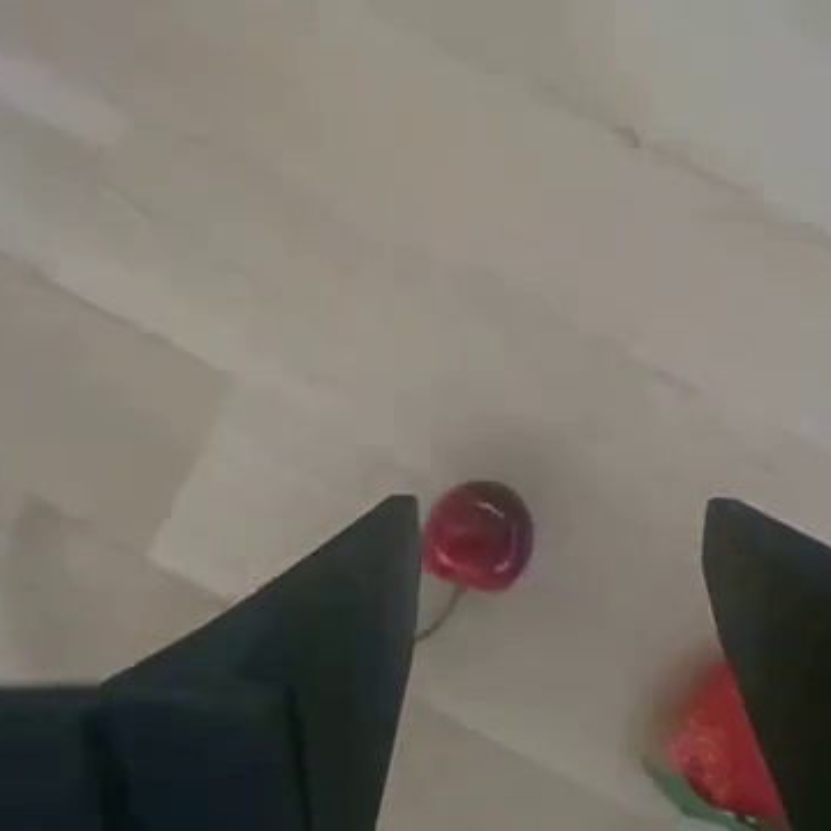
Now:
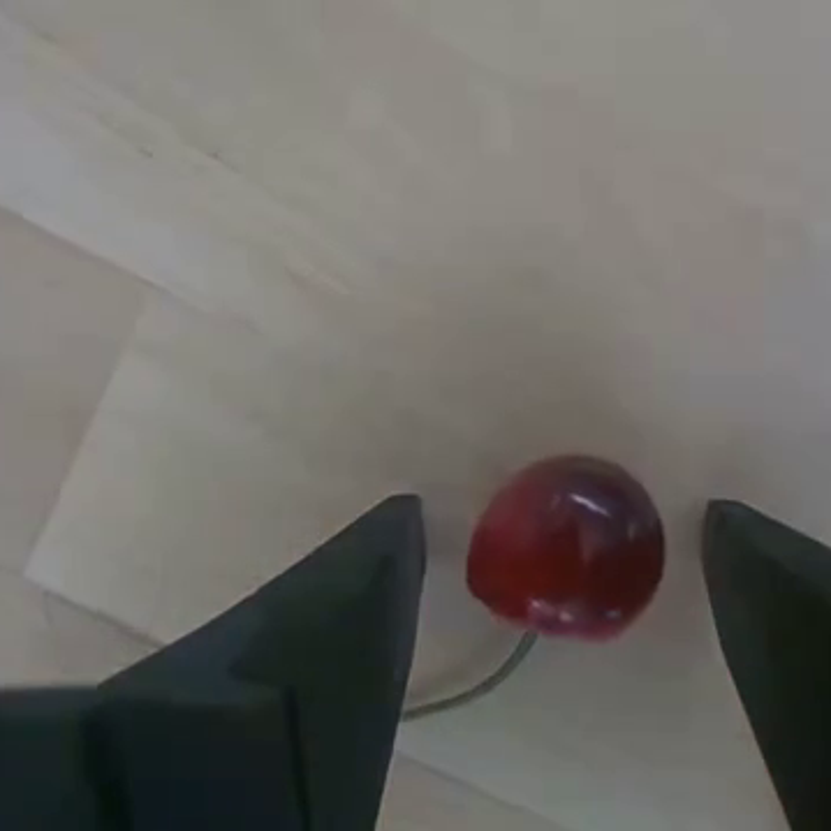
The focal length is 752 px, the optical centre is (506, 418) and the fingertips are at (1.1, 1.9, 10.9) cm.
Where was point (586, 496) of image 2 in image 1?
[490, 504]
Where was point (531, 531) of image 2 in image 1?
[457, 525]
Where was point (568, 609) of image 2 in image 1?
[480, 566]
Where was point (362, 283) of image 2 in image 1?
[364, 382]
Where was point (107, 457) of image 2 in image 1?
[206, 486]
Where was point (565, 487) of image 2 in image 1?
[477, 499]
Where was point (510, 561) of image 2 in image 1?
[445, 544]
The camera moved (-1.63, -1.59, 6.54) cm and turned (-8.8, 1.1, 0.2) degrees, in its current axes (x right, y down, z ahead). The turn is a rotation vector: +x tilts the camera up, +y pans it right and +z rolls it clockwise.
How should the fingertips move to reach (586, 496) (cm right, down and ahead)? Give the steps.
Same point in image 1: (490, 504)
Lens distortion: small
Without the rotation = (490, 504) rotated by (8.8, -1.1, -0.2) degrees = (476, 388)
Shift in x = 476 − 586 = -110 px
Pixels from centre = 476 − 506 = -30 px
Depth = (focal length × move right − pixels from centre × move ahead) / shift = (752 × (-1.63) − (-30) × 6.54) / (-110) = (-1225.76 − (-196.2)) / (-110) = -1029.56 / (-110) = 9.4 cm
Right of the camera = (x − centre x) × depth / focal length = (586 − 506) × 9.4 / 752 = 1.0 cm
Down from the camera = (y − centre y) × depth / focal length = (496 − 418) × 9.4 / 752 = 1.0 cm
Offset = (right, down, depth) − fingertips = (1.0, 1.0, 9.4) − (1.1, 1.9, 10.9) = (-0.1, -0.9, -1.5) cm
Between the fingers? maybe
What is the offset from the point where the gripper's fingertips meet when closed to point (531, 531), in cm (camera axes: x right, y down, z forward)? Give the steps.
Same point in image 1: (457, 525)
Lens distortion: small
Without the rotation = (457, 525) rotated by (8.8, -1.1, -0.2) degrees = (443, 409)
Shift in y = 409 − 531 = -122 px
Pixels from centre = 409 − 418 = -9 px
Depth = (focal length × move down − pixels from centre × move ahead) / shift = (752 × (-1.59) − (-9) × 6.54) / (-122) = (-1195.68 − (-58.86)) / (-122) = -1136.82 / (-122) = 9.3 cm
Right of the camera = (x − centre x) × depth / focal length = (531 − 506) × 9.3 / 752 = 0.3 cm
Down from the camera = (y − centre y) × depth / focal length = (531 − 418) × 9.3 / 752 = 1.4 cm
Offset = (right, down, depth) − fingertips = (0.3, 1.4, 9.3) − (1.1, 1.9, 10.9) = (-0.8, -0.5, -1.6) cm
Between the fingers? yes
